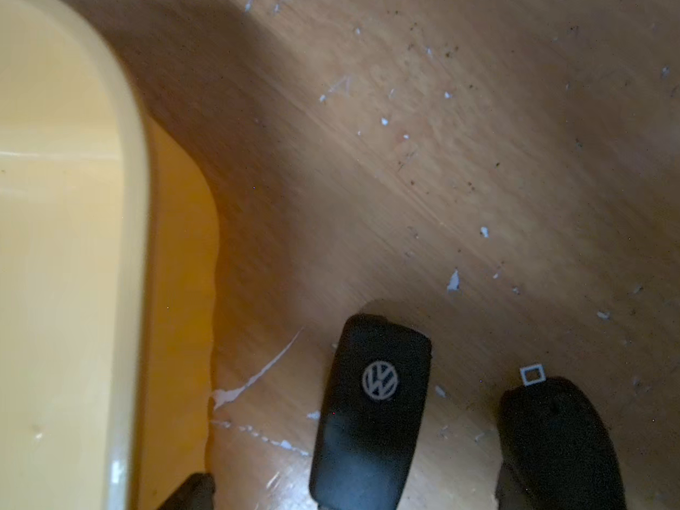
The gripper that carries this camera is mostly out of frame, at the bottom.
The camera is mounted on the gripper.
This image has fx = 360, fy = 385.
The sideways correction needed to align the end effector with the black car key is 0.9 centimeters to the right.
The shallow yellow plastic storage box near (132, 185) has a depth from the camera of 8.1 centimeters.
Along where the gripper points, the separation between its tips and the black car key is 2.8 centimeters.
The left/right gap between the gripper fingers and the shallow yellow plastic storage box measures 4.9 centimeters to the left.
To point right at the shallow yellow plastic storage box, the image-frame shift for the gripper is up.
